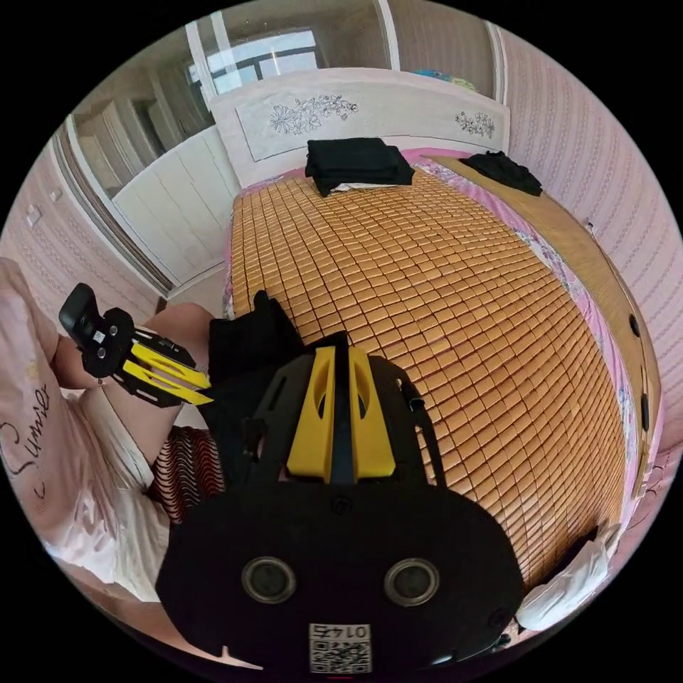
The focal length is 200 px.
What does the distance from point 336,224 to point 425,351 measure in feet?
1.342

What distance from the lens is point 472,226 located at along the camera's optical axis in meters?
0.462

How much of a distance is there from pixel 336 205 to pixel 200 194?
962 millimetres

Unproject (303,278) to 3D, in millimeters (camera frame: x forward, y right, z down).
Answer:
(405, -80, -147)

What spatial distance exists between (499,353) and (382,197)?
0.581 metres

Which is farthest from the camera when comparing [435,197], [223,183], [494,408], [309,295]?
[223,183]

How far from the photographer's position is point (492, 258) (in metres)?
0.400

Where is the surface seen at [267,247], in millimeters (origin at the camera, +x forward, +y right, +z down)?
(469, -195, -263)

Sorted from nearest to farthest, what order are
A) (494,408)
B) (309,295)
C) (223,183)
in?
(494,408) < (309,295) < (223,183)

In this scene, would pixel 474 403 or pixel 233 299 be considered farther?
pixel 233 299

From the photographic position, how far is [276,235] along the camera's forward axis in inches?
19.30

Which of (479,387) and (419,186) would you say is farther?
(419,186)

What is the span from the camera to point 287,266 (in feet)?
1.399

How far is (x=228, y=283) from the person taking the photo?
434mm

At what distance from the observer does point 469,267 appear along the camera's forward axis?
388mm

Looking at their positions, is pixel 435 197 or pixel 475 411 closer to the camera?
pixel 475 411

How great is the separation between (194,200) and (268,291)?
112.0 cm

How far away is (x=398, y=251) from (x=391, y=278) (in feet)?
0.311

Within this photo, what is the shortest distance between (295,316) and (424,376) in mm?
250

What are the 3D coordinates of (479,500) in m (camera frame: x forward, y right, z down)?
(0.204, 0.210, 0.230)

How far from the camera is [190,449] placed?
407mm

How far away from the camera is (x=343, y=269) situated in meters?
0.404

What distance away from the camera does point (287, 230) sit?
1.618ft
